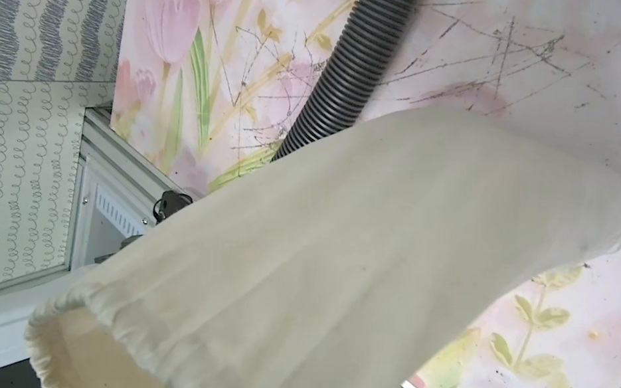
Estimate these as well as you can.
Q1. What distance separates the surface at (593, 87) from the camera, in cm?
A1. about 30.8 centimetres

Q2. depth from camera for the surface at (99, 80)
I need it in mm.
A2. about 677 millimetres

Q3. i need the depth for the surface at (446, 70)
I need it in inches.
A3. about 14.2 inches

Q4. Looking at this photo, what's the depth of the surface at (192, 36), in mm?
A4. about 523 millimetres

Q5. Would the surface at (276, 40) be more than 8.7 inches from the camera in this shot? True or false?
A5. true

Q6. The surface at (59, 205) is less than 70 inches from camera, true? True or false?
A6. true

